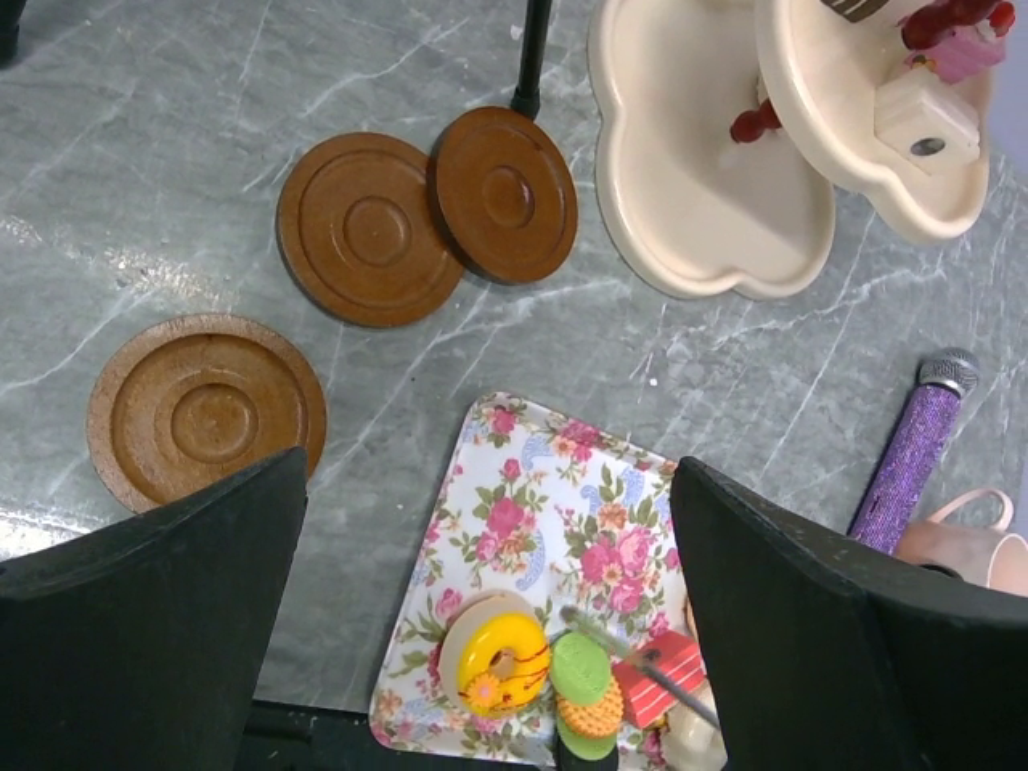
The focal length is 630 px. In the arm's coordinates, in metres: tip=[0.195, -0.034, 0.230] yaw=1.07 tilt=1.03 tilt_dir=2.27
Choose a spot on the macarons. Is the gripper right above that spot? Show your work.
Macarons: pixel (582, 667)
Where the gripper would land: (297, 436)
Gap right in the image: about 0.179 m
Gap up in the image: about -0.150 m
Image right, in the arm's axes = (cos(yaw), sin(yaw)) = (cos(1.07), sin(1.07)) = (0.480, 0.877)
Image up, in the arm's axes = (-sin(yaw), cos(yaw)) = (-0.877, 0.480)
Move = gap right * image right + gap up * image up = 0.179 * (0.480, 0.877) + (-0.150) * (-0.877, 0.480) = (0.217, 0.085) m
New position = tip + move = (0.195, -0.034) + (0.217, 0.085) = (0.412, 0.051) m
Length of the move = sqrt(0.217^2 + 0.085^2) = 0.233 m
Lined up (within 0.02 m)? 0.233 >= 0.02, so no
